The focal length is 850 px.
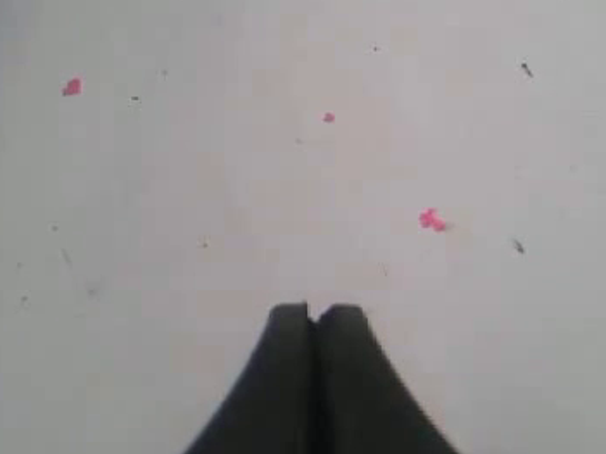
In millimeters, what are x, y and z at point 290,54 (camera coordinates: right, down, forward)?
(-5, -64, 312)

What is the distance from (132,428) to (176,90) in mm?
124

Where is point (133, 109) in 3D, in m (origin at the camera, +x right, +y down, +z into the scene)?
(-0.061, -0.042, 0.301)

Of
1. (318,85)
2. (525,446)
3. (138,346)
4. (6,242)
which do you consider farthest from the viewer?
(318,85)

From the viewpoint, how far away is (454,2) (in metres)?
0.321

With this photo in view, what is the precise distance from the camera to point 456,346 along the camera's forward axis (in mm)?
242

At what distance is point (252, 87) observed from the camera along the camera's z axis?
30.3 centimetres

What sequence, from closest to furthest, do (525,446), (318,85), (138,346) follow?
(525,446) → (138,346) → (318,85)

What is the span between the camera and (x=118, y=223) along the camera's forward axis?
10.75 inches

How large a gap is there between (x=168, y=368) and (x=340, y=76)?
12.2 cm

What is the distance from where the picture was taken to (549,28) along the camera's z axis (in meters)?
0.310

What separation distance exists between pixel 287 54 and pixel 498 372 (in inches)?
5.53

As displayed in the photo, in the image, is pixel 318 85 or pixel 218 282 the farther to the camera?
pixel 318 85

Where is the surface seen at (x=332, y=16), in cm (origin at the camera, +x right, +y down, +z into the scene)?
(1.1, -8.1, 32.2)

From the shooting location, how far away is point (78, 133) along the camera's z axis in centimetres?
29.6

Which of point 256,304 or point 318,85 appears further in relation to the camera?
point 318,85

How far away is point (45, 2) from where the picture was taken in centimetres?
33.9

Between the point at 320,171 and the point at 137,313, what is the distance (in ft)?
0.243

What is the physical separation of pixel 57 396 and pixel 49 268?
43 millimetres

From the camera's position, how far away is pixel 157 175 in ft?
0.929

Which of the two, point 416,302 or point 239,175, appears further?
point 239,175

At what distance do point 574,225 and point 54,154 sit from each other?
173 mm

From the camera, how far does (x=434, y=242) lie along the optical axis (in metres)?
0.261
